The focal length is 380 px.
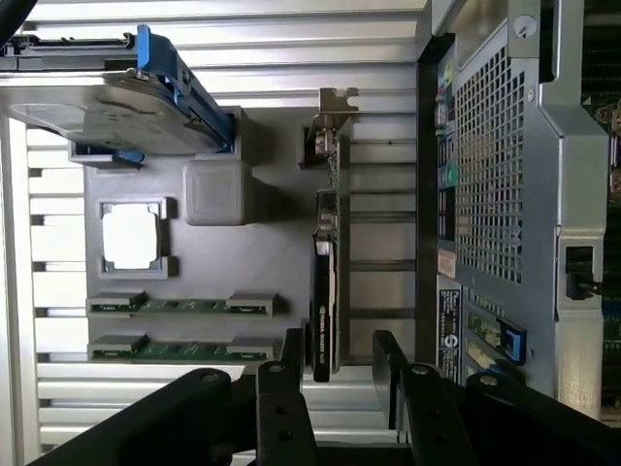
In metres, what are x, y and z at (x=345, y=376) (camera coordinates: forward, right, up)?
(0.317, 0.030, -0.115)

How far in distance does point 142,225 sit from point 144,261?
0.093 feet

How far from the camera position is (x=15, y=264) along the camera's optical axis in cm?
32.5

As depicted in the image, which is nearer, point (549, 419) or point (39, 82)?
point (549, 419)

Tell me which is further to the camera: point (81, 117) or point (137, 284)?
point (137, 284)

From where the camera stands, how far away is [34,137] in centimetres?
31.9

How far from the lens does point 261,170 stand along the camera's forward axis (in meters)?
0.31

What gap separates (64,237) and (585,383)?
36.4 centimetres

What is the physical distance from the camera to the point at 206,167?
16.6 cm

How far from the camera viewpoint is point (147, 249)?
0.982 feet

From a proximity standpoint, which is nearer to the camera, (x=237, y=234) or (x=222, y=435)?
(x=222, y=435)

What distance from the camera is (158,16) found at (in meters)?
0.31

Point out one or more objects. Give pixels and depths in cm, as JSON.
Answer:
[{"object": "thin black strip", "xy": [325, 302], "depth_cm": 23.4}, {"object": "perforated grille", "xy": [490, 165], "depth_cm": 19.7}]

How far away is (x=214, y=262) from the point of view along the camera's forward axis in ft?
1.02

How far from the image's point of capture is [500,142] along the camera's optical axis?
186mm

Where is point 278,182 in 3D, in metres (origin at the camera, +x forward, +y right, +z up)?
(0.306, -0.025, 0.044)

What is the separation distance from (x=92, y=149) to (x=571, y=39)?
0.29m

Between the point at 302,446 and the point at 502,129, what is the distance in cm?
17.3
